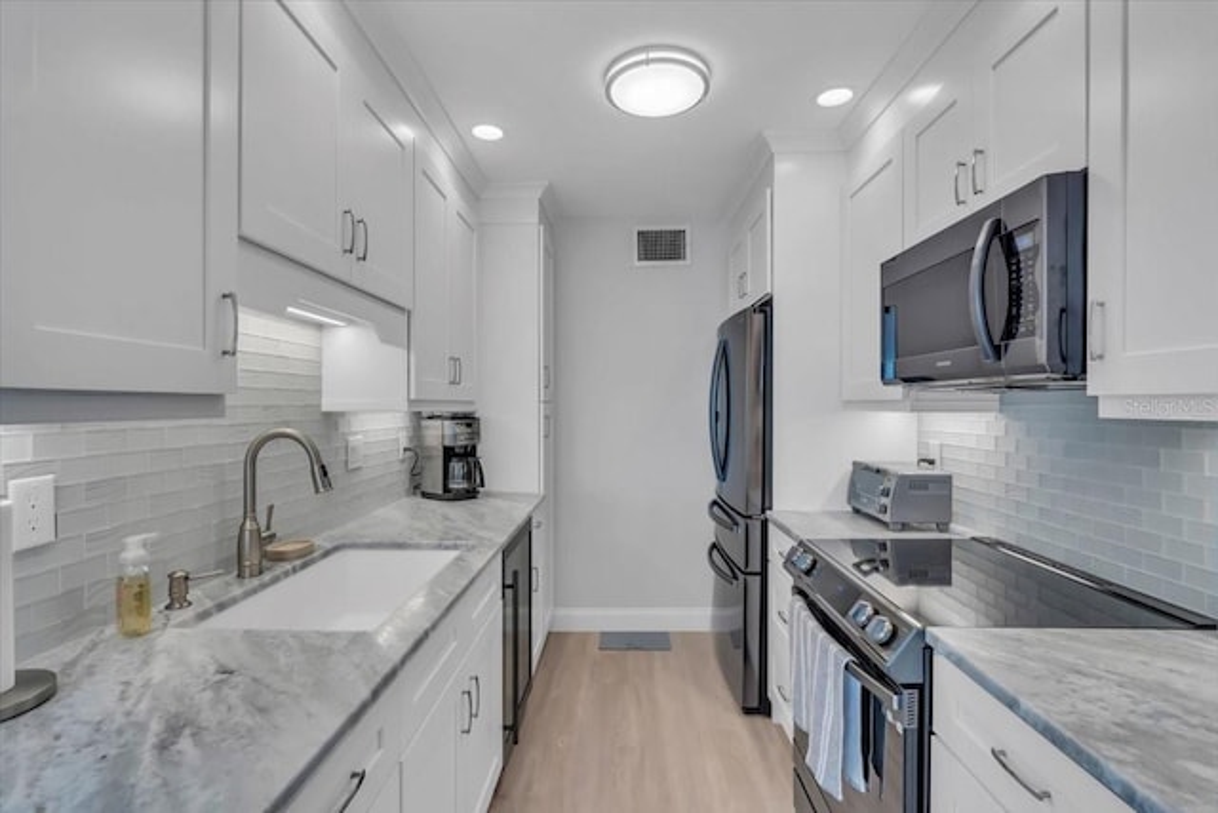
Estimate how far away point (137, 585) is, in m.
1.131
